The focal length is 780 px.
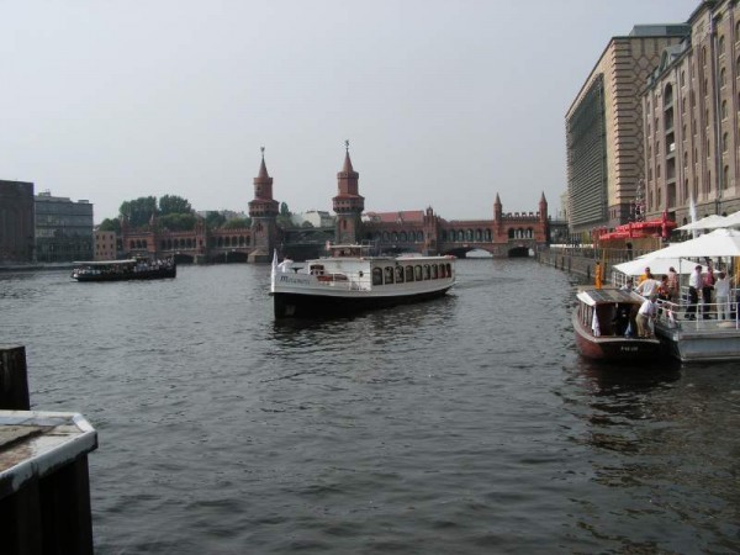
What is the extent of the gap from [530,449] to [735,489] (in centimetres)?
393

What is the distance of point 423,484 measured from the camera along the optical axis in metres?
13.6

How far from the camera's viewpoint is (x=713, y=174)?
192 ft

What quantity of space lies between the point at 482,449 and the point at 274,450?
14.1ft

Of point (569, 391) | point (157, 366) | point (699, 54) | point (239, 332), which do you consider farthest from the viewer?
point (699, 54)

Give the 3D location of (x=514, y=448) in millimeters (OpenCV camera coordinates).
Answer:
(2906, 3426, 15625)

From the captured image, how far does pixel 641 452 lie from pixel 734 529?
385 cm

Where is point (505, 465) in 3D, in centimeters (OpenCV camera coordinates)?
(251, 350, 1450)

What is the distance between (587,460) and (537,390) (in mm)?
6816

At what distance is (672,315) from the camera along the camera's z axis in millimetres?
23875

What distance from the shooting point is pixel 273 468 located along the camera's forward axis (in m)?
15.0

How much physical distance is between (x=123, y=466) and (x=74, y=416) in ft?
19.3

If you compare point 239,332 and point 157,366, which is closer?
point 157,366

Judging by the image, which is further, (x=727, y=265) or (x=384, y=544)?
(x=727, y=265)

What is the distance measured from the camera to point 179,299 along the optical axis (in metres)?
69.1

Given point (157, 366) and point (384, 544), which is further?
point (157, 366)

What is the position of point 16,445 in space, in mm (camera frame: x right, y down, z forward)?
(-3961, 1887, 8734)

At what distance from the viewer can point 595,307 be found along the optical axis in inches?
959

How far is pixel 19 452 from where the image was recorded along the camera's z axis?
8.48m

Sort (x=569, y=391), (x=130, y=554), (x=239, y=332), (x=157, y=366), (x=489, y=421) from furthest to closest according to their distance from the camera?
1. (x=239, y=332)
2. (x=157, y=366)
3. (x=569, y=391)
4. (x=489, y=421)
5. (x=130, y=554)

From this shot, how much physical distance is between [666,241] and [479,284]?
3015cm

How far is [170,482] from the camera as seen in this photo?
46.7ft

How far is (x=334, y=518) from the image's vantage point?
40.3 ft
